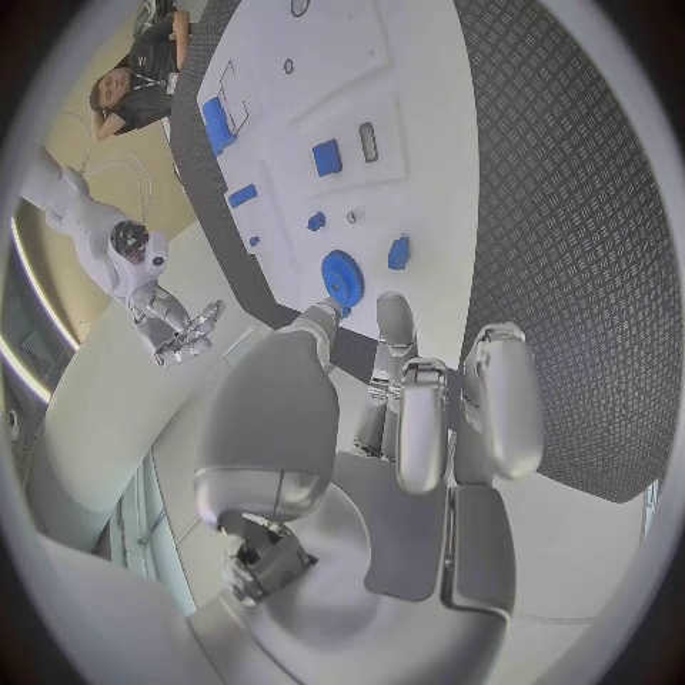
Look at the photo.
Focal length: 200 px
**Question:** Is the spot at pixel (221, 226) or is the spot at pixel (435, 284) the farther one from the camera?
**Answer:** The spot at pixel (221, 226).

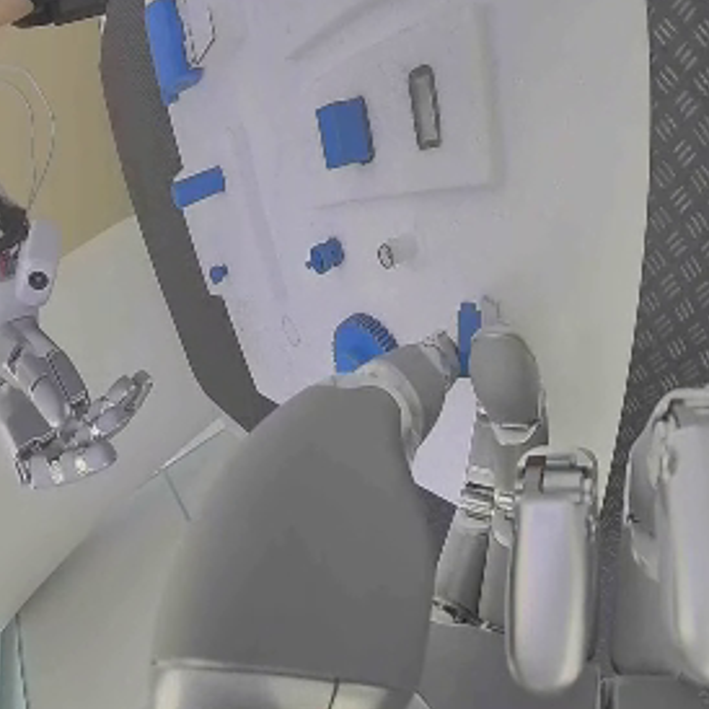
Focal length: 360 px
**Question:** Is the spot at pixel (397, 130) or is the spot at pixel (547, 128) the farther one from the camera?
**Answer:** The spot at pixel (397, 130).

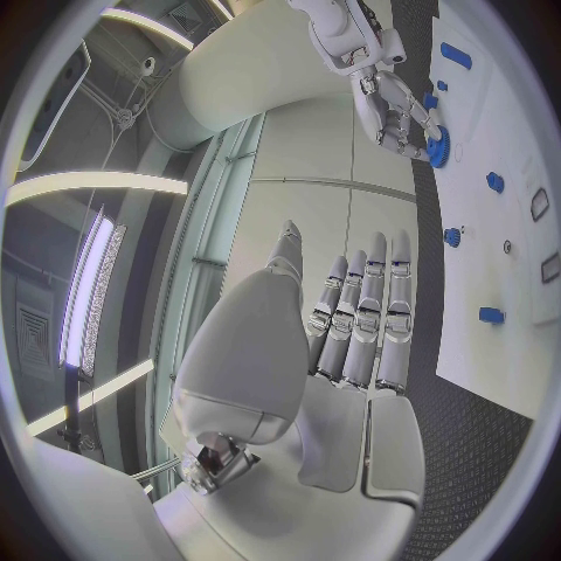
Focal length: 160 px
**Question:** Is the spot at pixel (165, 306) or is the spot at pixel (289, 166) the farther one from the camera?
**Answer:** The spot at pixel (165, 306).

